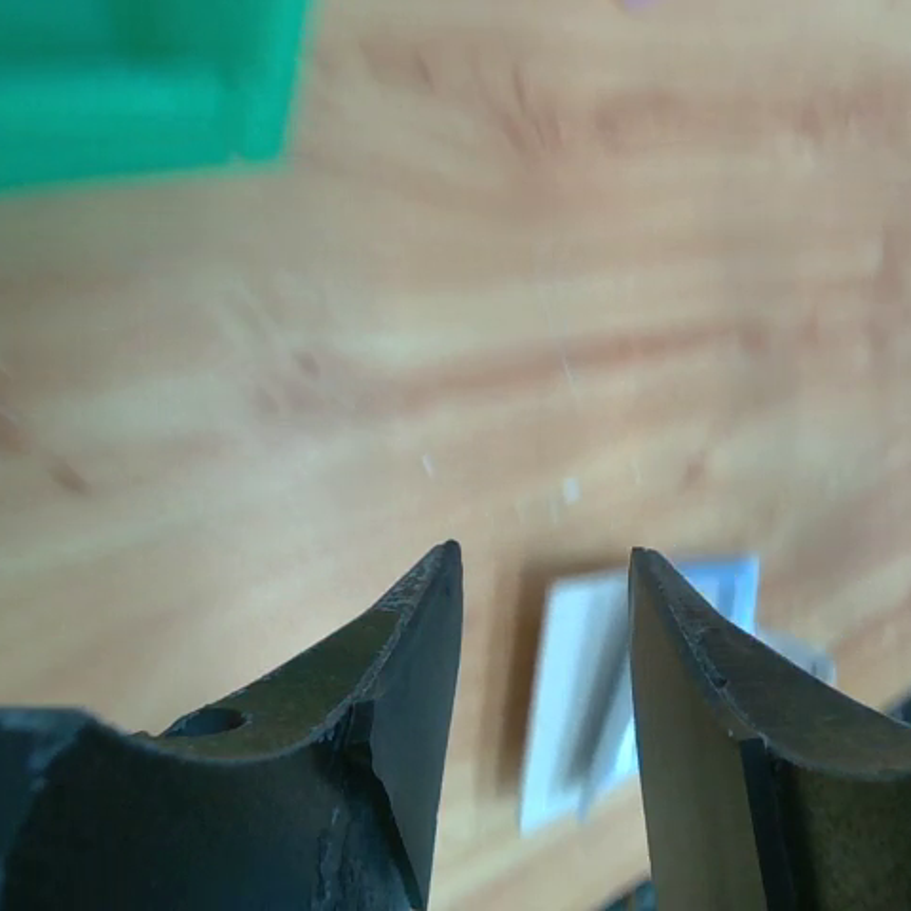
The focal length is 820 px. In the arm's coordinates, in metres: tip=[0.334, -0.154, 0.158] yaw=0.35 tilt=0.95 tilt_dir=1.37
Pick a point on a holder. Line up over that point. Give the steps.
Holder: at (577, 665)
Going straight down, the gripper lands at: (273, 468)
Gap right in the picture ≈ 0.115 m
Gap up in the picture ≈ -0.085 m
Picture right, in the arm's axes = (cos(yaw), sin(yaw)) = (cos(0.35), sin(0.35)) = (0.939, 0.343)
Picture up, in the arm's axes = (-sin(yaw), cos(yaw)) = (-0.343, 0.939)
Move = gap right * picture right + gap up * picture up = 0.115 * (0.939, 0.343) + (-0.085) * (-0.343, 0.939) = (0.137, -0.040) m
Target = tip + move = (0.334, -0.154) + (0.137, -0.040) = (0.471, -0.194) m
Length of the move = sqrt(0.137^2 + (-0.040)^2) = 0.143 m
Lined up to begin with (within 0.02 m)? 0.143 >= 0.02, so no
